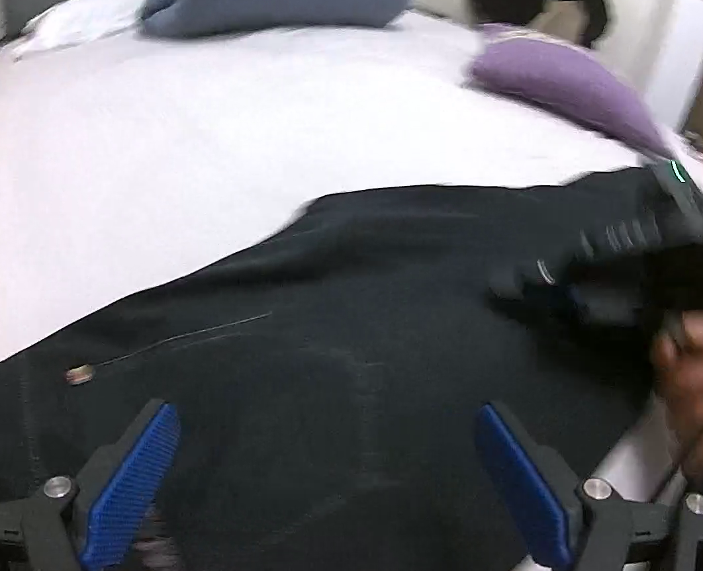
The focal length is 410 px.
### Is the point at (241, 149) in front of the point at (347, 67), as seen from the camera? Answer in JSON.
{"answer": true}

### Guess how far the point at (161, 82) is from the lens. (in centimetres) Answer in JSON.
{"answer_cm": 55.7}

### Which is the more faraway one, the point at (114, 476) or the point at (582, 99)? Answer in JSON.
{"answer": "point at (582, 99)"}

### Quick one: the point at (428, 145) nearer the lens than the point at (498, 272)? Answer in JSON.
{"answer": false}

